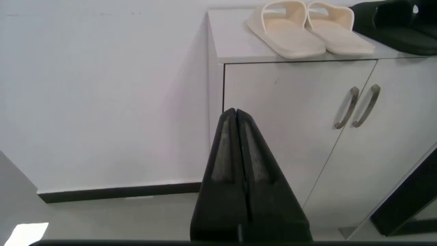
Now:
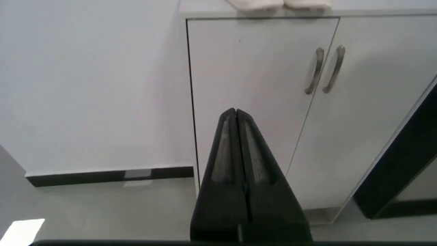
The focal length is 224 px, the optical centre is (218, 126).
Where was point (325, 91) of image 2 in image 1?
[355, 126]
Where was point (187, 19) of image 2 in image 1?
[225, 63]
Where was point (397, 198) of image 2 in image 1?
[414, 217]
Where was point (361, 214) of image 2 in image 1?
[377, 232]
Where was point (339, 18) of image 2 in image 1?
[376, 59]
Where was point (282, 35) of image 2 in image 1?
[319, 76]
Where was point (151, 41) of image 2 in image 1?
[171, 65]
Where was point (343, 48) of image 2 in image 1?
[378, 88]
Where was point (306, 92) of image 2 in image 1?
[337, 126]
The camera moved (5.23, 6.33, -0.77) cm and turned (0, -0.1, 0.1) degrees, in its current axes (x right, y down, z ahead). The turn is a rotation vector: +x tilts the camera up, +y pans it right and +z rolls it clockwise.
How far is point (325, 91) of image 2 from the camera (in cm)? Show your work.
Same point in image 1: (355, 126)
Lens distortion: small
With the camera's turn undone = (355, 126) rotated by (0, 0.1, -0.1) degrees = (356, 126)
Disparity in y = 126 - 91 = 35 px
Pixels from centre = 126 - 126 = 0 px
Depth = (focal length × move down - pixels from centre × move ahead) / disparity = (224 × 6.33 - 0 × (-0.77)) / 35 = (1417.92 - 0) / 35 = 1417.92 / 35 = 40.5 cm
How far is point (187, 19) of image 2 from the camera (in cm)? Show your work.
Same point in image 1: (225, 63)
Lens distortion: small
With the camera's turn undone = (225, 63) rotated by (0, 0.1, -0.1) degrees = (225, 63)
Disparity in y = 63 - 19 = 44 px
Pixels from centre = 63 - 126 = -63 px
Depth = (focal length × move down - pixels from centre × move ahead) / disparity = (224 × 6.33 - (-63) × (-0.77)) / 44 = (1417.92 - 48.51) / 44 = 1369.41 / 44 = 31.1 cm
